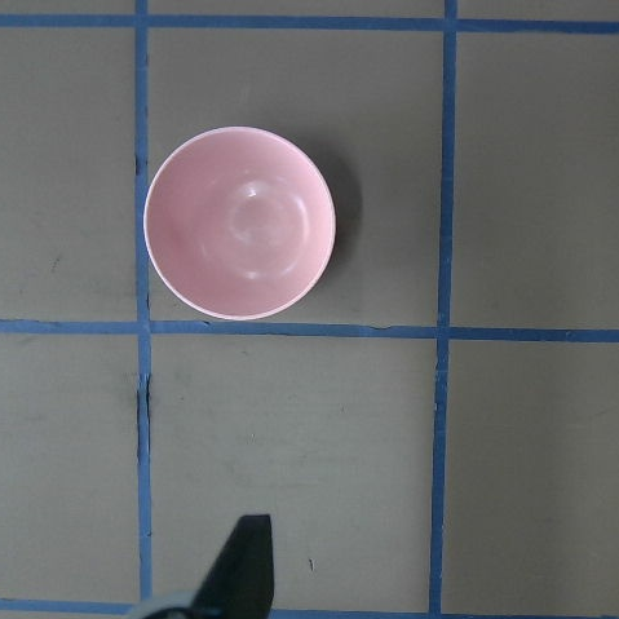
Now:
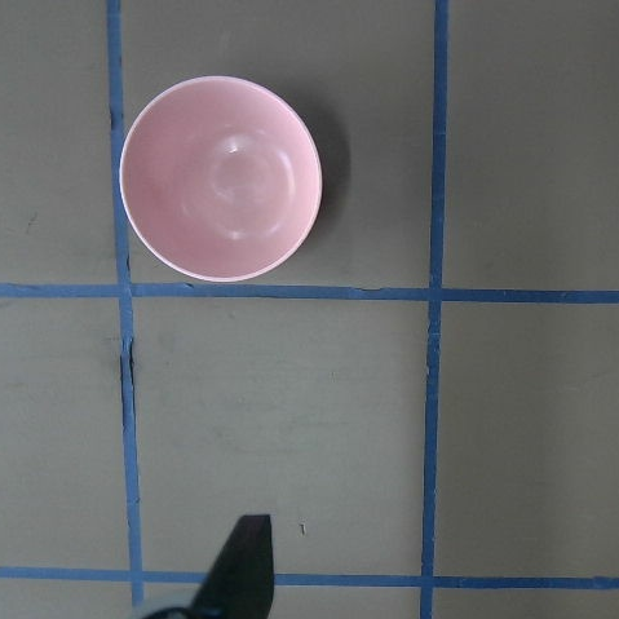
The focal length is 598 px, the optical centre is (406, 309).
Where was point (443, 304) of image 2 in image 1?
[451, 342]
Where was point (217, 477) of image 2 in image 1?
[228, 511]
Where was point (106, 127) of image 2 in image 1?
[131, 173]
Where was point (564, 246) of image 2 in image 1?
[567, 286]
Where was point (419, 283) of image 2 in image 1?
[427, 322]
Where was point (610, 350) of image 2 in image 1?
[614, 388]
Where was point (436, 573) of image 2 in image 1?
[443, 610]
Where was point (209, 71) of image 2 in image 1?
[230, 121]
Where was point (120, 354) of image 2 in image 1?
[138, 389]
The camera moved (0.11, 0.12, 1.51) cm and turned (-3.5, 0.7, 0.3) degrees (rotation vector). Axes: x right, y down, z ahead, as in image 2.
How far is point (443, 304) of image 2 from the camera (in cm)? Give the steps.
Same point in image 1: (451, 342)
Lens distortion: small
With the camera's turn undone = (451, 342) rotated by (3.5, -0.7, -0.3) degrees = (444, 305)
Disparity in x = 444 - 443 = 1 px, too small to triangulate
Depth ≈ 46.3 cm
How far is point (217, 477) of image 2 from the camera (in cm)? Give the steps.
Same point in image 1: (228, 511)
Lens distortion: small
With the camera's turn undone = (228, 511) rotated by (3.5, -0.7, -0.3) degrees = (224, 473)
Disparity in x = 224 - 217 = 7 px, too small to triangulate
Depth ≈ 48.2 cm
